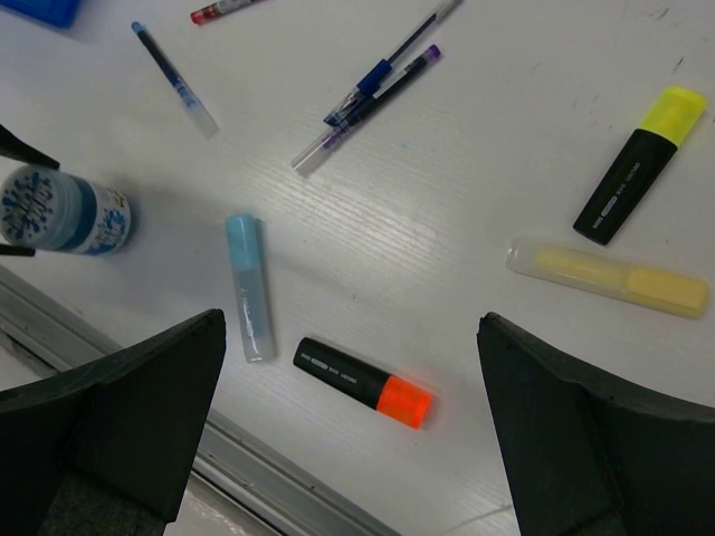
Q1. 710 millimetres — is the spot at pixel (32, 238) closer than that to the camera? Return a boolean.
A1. true

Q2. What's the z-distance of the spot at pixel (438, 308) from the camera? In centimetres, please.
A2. about 31.4 centimetres

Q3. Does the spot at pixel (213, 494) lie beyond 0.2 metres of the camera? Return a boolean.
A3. true

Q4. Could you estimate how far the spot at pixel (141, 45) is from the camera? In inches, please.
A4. about 16.1 inches

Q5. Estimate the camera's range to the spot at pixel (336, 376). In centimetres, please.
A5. about 31.7 centimetres

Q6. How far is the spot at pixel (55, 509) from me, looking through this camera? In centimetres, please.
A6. about 7.1 centimetres

